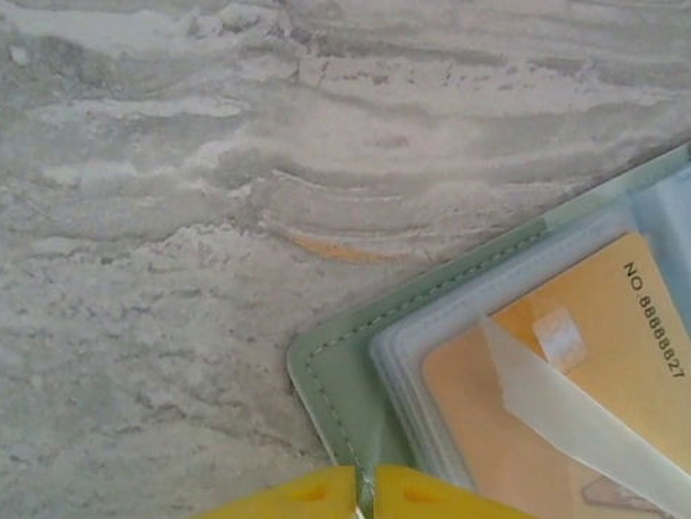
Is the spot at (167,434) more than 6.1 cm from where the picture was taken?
yes
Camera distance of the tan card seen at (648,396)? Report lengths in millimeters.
107 mm
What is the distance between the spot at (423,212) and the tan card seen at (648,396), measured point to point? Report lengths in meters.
0.057 m
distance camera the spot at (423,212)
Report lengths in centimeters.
10.8 cm
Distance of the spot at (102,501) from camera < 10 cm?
yes
